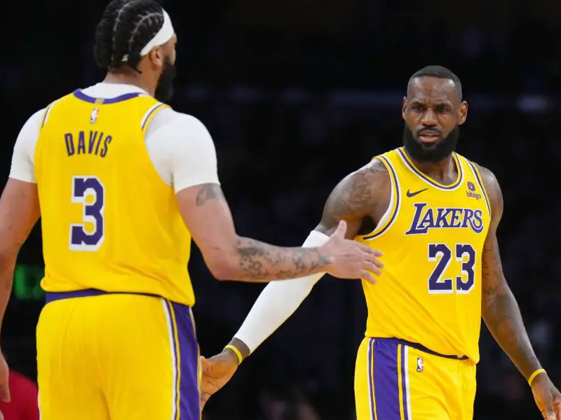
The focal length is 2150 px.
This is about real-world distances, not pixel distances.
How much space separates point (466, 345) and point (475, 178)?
115 centimetres

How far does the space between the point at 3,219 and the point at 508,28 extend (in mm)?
26624

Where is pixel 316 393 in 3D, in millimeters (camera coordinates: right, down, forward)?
(394, 2002, 23420)

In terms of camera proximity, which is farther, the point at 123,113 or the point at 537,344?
the point at 537,344

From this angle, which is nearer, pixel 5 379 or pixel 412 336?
pixel 5 379

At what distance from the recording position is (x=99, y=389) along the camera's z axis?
7.50m

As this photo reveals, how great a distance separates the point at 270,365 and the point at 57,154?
1671 centimetres

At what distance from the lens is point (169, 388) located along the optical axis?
7459 mm

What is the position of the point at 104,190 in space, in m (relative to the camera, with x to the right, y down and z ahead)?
(-0.61, -0.07, 7.46)

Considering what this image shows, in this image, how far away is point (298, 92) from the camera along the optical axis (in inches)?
1220

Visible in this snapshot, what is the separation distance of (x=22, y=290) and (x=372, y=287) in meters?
14.0

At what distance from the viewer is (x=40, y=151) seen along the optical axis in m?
7.71

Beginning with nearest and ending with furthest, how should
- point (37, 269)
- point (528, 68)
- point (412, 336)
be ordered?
point (412, 336) < point (37, 269) < point (528, 68)

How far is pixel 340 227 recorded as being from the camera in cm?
789

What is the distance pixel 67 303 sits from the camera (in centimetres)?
752

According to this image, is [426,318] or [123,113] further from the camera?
[426,318]

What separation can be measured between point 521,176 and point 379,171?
64.1 ft

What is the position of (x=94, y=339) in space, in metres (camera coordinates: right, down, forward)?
(-0.64, 0.45, 7.37)

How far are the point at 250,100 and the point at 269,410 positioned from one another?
941cm

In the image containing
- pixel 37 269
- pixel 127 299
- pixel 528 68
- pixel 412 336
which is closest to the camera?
pixel 127 299

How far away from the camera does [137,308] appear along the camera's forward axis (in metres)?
7.44

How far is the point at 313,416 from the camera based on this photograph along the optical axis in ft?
66.3

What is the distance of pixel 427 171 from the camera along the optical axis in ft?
35.1
